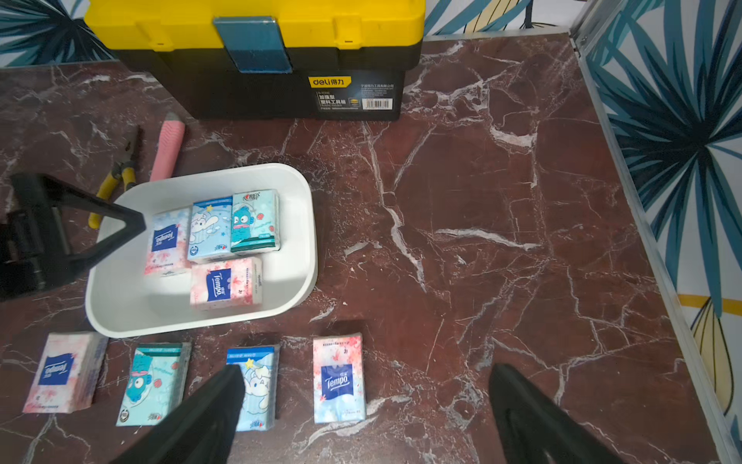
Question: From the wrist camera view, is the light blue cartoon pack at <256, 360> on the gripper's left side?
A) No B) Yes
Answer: B

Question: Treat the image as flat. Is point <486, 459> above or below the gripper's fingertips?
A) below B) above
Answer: A

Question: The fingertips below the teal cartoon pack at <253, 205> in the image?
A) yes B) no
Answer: A

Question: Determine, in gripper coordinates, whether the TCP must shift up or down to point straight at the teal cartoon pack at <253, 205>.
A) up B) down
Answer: B

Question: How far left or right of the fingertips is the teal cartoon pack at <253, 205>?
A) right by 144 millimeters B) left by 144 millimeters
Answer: B

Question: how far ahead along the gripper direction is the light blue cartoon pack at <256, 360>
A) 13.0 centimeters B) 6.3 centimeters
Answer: A

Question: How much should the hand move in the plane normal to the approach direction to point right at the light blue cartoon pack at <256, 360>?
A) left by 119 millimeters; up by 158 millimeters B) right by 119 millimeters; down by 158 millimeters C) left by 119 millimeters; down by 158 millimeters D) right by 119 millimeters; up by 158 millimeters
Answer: C

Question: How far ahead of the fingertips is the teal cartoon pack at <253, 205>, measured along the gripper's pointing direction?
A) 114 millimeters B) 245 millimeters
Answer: B

